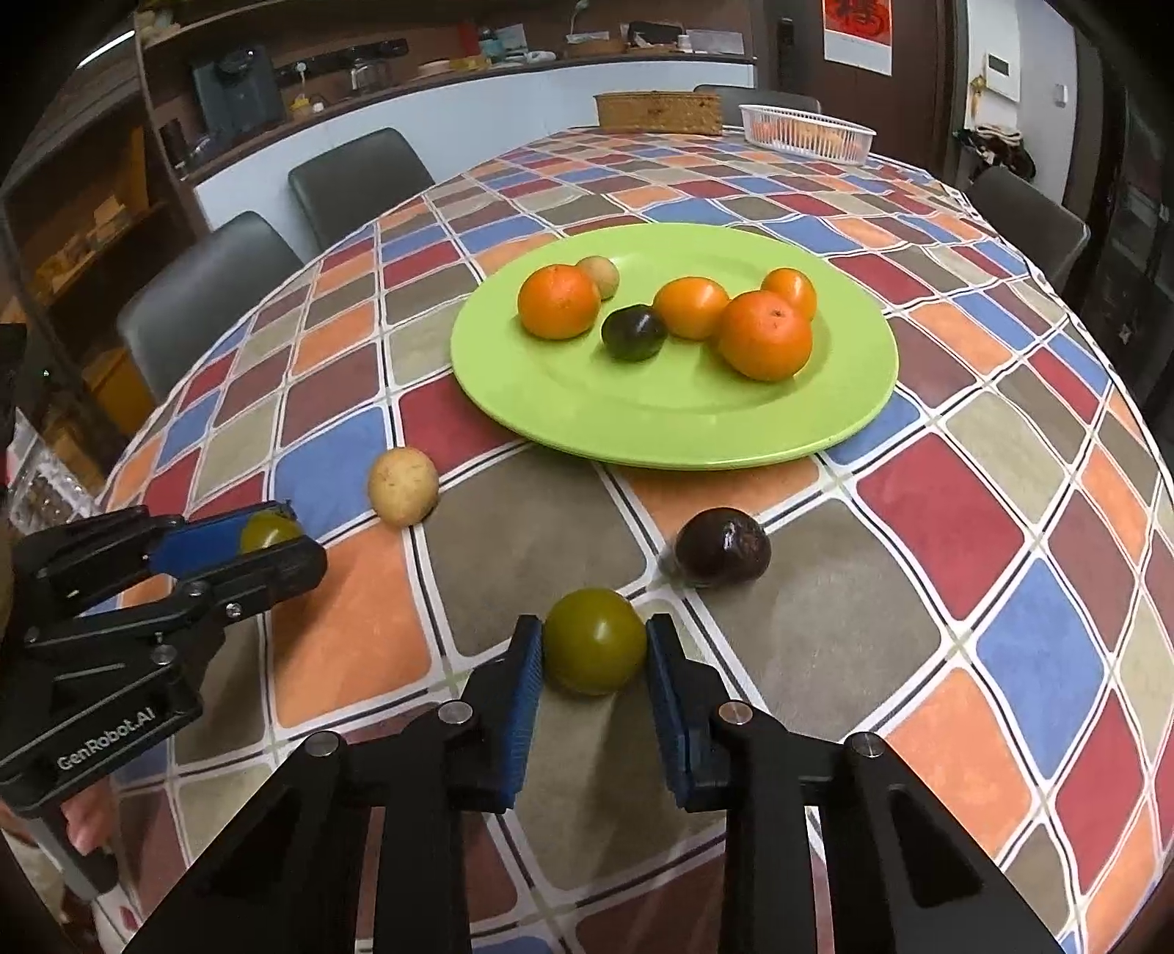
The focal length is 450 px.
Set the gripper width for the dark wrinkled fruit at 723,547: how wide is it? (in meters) 0.030m
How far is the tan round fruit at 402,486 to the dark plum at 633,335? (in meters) 0.112m
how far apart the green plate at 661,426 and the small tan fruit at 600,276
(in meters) 0.111m
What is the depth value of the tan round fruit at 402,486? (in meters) 0.148m
